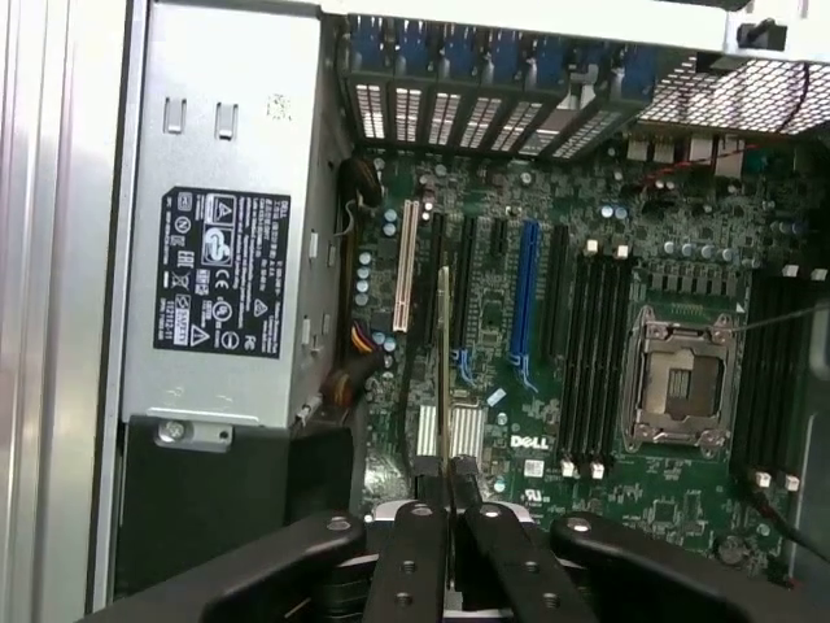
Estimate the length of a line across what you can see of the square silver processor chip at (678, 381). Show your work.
Physical size ≈ 8.2 cm
Opposite edges: (674, 442), (683, 324)
Apparent size = sqrt((683 - 674)^2 + (442 - 324)^2) = 118 px
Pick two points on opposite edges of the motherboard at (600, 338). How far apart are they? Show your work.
Physical size ≈ 32.1 cm
Opposite edges: (352, 306), (805, 365)
Apparent size = sqrt((805 - 352)^2 + (365 - 306)^2) = 457 px
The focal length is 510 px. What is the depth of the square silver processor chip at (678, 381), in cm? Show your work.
Distance = focal length * physical size / apparent size = 510 * 8.2 / 118 = 35.4 cm
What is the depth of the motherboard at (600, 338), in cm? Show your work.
Distance = focal length * physical size / apparent size = 510 * 32.1 / 457 = 35.8 cm
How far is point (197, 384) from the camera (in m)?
0.203
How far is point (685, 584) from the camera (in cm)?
8.2
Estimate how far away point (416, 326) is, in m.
0.344
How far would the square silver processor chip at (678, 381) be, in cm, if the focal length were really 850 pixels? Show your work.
Distance = focal length * physical size / apparent size = 850 * 8.2 / 118 = 59.1 cm
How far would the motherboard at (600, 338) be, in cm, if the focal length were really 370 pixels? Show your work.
Distance = focal length * physical size / apparent size = 370 * 32.1 / 457 = 26.0 cm
